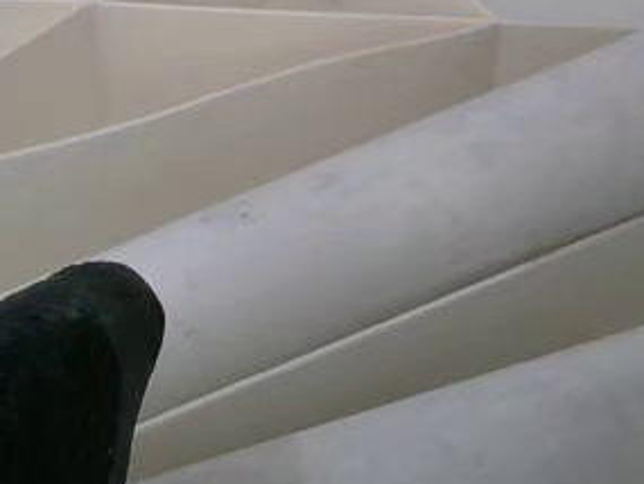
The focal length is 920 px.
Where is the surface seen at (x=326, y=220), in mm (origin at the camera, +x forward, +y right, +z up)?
(146, 1, 3)

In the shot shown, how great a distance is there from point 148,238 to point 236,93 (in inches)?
1.83

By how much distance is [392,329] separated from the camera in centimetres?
14.6

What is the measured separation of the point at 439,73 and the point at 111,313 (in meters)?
0.127

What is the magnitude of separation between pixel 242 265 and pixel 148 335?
0.043m

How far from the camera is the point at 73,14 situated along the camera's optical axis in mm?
220

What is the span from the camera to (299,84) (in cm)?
18.3

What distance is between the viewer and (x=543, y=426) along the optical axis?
0.431ft

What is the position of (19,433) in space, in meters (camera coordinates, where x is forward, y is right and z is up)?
(0.072, -0.023, -0.014)

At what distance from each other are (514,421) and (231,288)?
45 mm

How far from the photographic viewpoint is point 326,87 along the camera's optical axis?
187 mm

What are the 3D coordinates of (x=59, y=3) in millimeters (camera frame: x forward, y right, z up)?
(227, -64, 59)

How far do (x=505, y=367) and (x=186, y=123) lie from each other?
0.077 metres

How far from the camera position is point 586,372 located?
0.141 m

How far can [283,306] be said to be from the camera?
13.9 centimetres

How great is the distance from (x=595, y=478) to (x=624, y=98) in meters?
0.068

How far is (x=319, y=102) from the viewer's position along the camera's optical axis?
187mm

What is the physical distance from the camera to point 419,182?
14.9 cm
